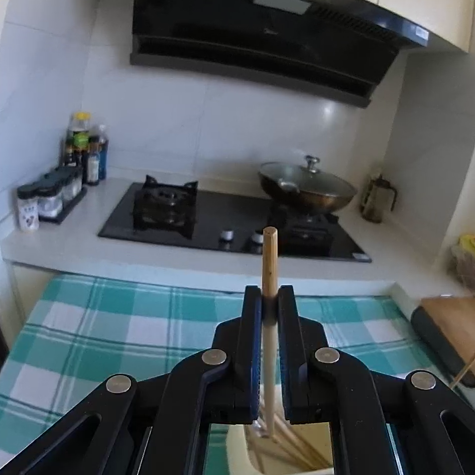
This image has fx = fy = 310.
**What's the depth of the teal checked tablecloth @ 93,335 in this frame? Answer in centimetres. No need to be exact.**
The camera sees the teal checked tablecloth @ 93,335 at a depth of 48 cm.

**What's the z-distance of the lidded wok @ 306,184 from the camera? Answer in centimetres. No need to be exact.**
Measured from the camera, the lidded wok @ 306,184 is 87 cm away.

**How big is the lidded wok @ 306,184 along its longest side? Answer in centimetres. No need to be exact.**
The longest visible dimension of the lidded wok @ 306,184 is 29 cm.

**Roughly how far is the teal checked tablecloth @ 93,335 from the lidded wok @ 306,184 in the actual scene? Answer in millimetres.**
Measured point to point, the teal checked tablecloth @ 93,335 and the lidded wok @ 306,184 are 662 mm apart.

